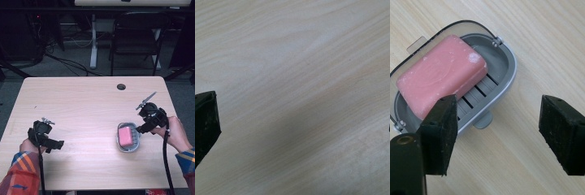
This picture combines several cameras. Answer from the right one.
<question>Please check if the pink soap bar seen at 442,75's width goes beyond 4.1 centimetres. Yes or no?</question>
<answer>Yes.</answer>
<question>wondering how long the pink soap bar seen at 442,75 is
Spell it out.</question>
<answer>Eight centimetres.</answer>
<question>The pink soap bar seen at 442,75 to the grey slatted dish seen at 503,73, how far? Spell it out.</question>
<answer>Six centimetres.</answer>
